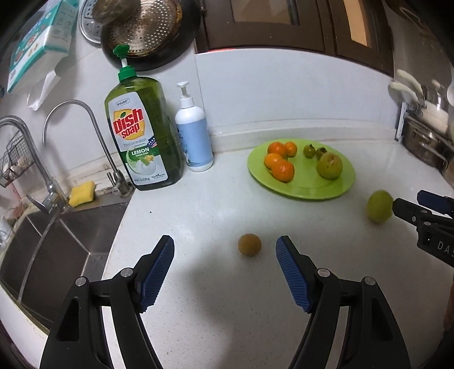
Estimate how far from the lens the green plate near x=310, y=190 is. Measure in m. Digits only. 0.260
Compare the depth of the dish soap bottle near x=143, y=136 and the white pump bottle near x=194, y=136; which is closer to the camera? dish soap bottle
What distance separates the larger green fruit near x=329, y=165 from the camera (m)? Digits only. 0.258
